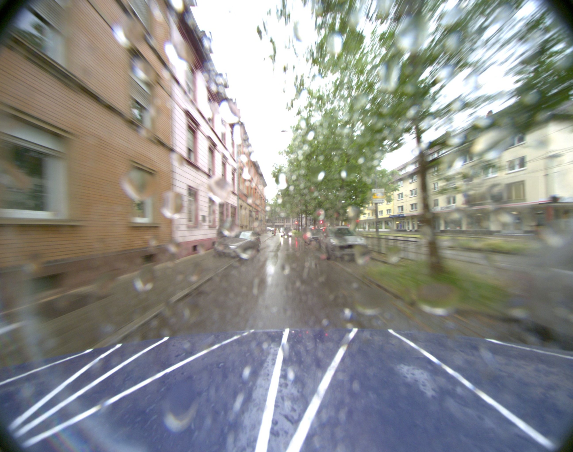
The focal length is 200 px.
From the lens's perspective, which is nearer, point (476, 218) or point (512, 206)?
point (512, 206)

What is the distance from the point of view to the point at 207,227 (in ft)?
39.9

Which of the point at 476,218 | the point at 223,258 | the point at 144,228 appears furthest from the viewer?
the point at 476,218

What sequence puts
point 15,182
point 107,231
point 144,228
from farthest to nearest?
1. point 144,228
2. point 107,231
3. point 15,182

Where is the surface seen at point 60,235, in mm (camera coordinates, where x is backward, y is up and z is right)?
(-4270, -154, -4822)

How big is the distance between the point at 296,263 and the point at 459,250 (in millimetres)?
10571

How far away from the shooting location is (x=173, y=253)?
8360 mm

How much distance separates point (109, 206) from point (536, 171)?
33445 millimetres

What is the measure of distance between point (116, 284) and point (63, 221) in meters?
2.01

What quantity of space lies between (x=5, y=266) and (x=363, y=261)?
10027 millimetres

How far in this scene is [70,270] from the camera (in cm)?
436

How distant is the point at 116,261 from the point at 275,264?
549 cm

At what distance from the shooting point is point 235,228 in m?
20.0

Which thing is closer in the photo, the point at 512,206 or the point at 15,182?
the point at 15,182

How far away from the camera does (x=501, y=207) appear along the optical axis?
2340 cm

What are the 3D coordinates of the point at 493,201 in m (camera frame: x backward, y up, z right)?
(-24.27, 3.20, 24.83)

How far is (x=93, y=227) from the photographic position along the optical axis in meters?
5.02

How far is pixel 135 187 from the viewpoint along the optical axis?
22.1 feet

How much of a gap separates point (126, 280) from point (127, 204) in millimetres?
2258

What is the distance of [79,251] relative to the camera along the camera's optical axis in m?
4.67

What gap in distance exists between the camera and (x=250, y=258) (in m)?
10.8

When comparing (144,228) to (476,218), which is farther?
(476,218)

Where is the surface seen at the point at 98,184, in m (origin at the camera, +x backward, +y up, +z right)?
(-5.17, 1.13, -4.87)
